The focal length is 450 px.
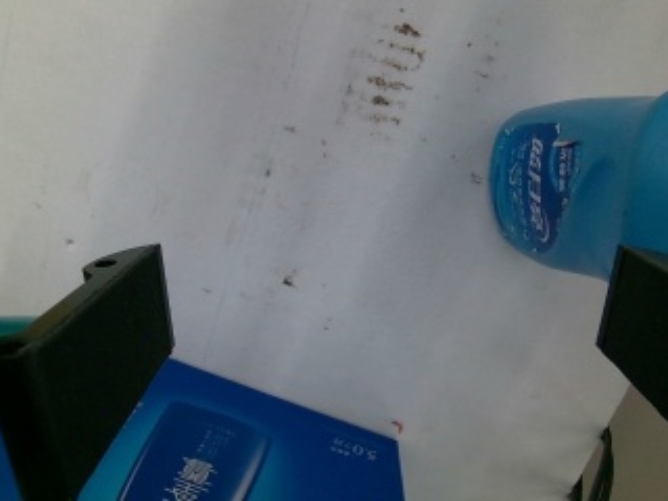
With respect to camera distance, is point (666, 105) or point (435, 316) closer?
point (666, 105)

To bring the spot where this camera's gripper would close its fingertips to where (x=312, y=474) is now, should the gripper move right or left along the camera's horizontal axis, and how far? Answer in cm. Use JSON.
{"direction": "left", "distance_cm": 2.6}

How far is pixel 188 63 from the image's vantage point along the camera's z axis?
289mm

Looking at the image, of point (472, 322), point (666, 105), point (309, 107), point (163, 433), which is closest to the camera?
point (666, 105)

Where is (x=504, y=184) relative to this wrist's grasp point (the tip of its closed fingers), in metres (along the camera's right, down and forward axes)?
(0.087, -0.046, 0.148)

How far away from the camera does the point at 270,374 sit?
33.2cm

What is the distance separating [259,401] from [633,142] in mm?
275

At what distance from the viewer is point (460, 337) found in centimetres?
31.9

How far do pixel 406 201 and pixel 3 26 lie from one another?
27.9 centimetres

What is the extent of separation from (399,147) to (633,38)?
0.16m

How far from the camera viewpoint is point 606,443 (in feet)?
1.08

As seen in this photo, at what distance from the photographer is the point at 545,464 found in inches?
13.36

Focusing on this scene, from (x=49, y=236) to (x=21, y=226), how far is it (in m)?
0.02

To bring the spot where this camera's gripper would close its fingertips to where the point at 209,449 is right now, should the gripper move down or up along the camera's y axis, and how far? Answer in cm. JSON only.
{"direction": "down", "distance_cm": 11.0}

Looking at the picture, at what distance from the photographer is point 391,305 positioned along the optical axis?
31.7cm

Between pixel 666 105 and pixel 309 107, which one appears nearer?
pixel 666 105

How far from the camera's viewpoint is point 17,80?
0.972 ft

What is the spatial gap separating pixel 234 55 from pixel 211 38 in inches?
0.68

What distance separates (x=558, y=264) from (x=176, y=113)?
0.803 feet

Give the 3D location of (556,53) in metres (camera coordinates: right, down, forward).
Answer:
(0.139, -0.123, 0.277)

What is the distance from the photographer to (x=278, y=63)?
0.29 meters

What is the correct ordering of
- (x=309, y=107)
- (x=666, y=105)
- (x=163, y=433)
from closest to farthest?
(x=666, y=105)
(x=163, y=433)
(x=309, y=107)

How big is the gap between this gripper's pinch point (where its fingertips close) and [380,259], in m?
0.20

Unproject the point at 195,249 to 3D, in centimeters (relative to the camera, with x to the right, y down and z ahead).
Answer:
(-9.6, -0.1, 31.6)

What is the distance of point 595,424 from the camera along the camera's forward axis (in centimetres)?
33.0

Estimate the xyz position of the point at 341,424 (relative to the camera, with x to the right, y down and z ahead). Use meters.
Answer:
(0.005, 0.128, 0.331)

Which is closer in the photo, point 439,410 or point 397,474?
point 397,474
